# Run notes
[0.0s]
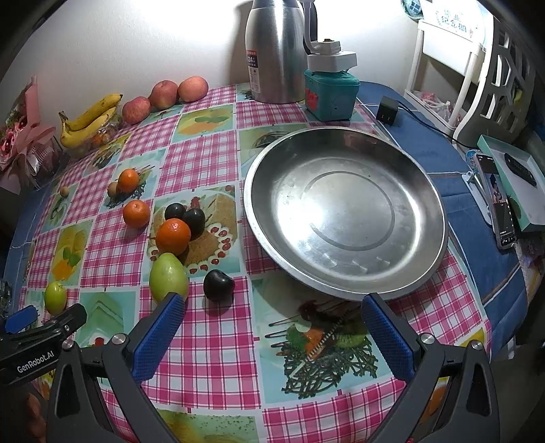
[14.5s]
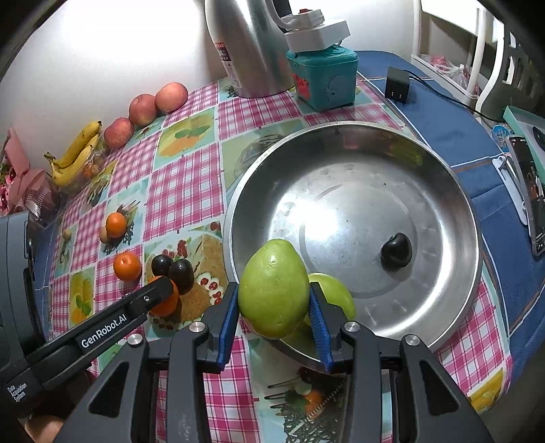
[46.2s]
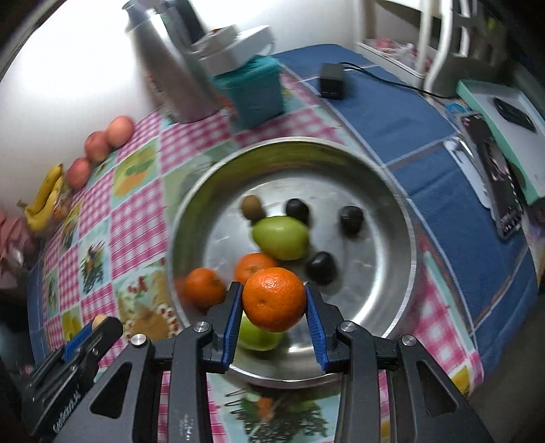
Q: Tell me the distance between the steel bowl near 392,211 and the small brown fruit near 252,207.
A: 13.2 centimeters
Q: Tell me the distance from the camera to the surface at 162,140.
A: 31.0 centimeters
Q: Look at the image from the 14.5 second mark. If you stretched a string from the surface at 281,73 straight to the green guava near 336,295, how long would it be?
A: 33.3 centimeters
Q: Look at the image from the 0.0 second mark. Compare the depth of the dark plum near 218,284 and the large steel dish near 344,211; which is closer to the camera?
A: The dark plum
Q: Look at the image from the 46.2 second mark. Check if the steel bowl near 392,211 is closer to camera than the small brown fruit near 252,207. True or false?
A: True
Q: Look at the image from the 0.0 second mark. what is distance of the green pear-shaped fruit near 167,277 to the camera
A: 16.3 centimeters
